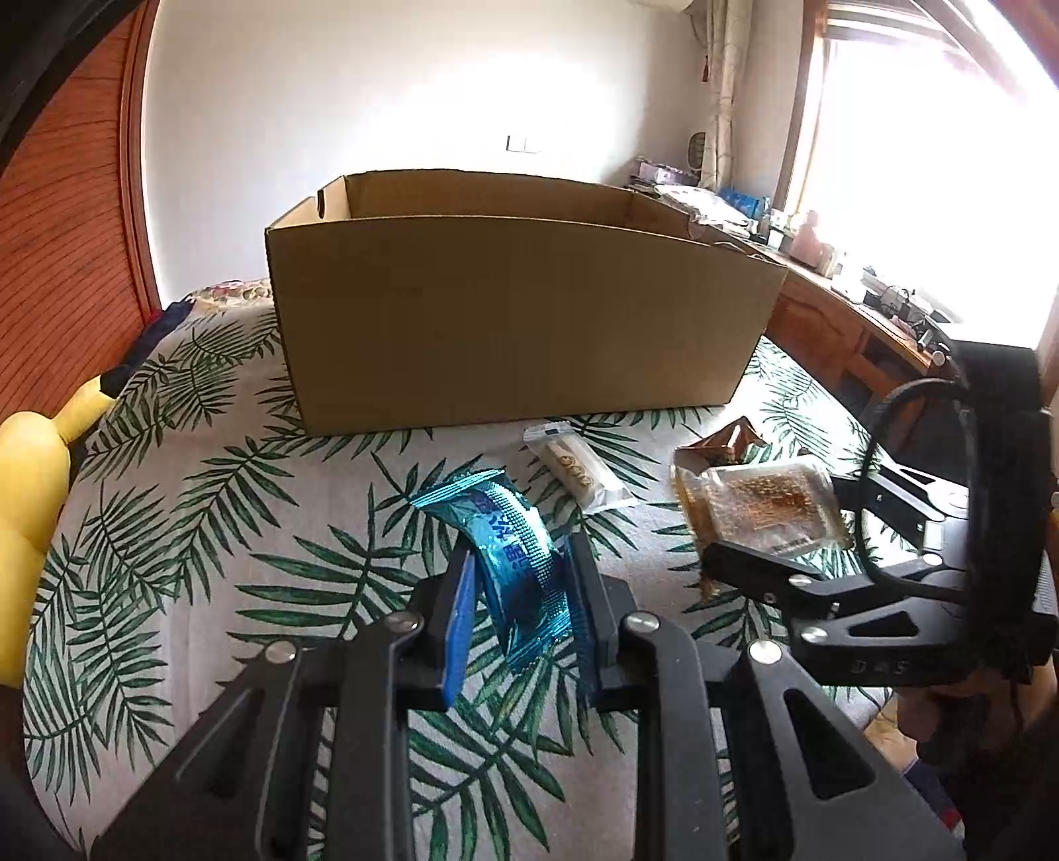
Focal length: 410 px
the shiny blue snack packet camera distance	0.105 m.
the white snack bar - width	0.023 m.
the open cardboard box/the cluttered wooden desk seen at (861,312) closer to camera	The open cardboard box.
